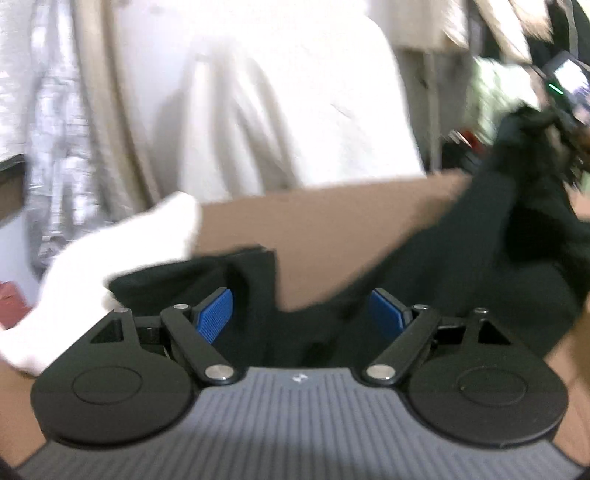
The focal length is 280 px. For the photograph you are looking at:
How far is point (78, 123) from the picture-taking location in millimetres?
735

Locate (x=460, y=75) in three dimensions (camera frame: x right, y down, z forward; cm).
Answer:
(60.8, -63.2, 75.4)

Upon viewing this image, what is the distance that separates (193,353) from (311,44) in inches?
36.38

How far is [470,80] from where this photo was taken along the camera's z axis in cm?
75.4

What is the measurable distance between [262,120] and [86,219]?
0.746 metres

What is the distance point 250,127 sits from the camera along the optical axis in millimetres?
772

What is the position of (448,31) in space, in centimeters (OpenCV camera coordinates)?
(50.3, -71.0, 60.6)

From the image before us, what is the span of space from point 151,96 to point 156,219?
3.183ft

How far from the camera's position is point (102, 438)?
0.034m

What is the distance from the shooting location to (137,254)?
393 millimetres

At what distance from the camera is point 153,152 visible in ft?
3.729

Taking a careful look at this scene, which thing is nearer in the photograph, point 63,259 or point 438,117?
point 63,259

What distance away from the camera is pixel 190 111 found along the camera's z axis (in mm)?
817

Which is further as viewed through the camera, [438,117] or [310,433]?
[438,117]

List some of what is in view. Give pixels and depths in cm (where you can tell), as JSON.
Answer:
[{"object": "black garment", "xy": [461, 280]}, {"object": "brown table", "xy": [332, 229]}, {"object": "white cloth", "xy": [110, 254], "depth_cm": 38.0}]

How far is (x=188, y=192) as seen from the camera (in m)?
0.897

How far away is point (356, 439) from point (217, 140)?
3.010 feet

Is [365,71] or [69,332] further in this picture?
[365,71]
